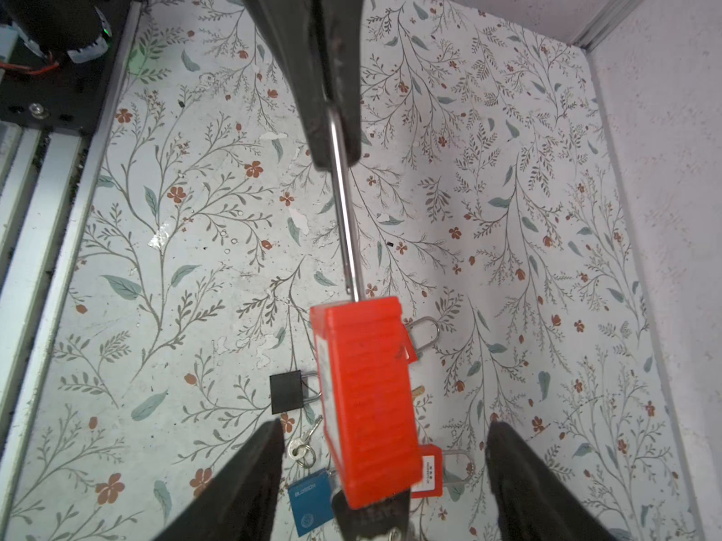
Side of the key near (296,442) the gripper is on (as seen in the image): right
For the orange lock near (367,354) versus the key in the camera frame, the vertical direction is up.
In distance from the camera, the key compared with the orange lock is farther.
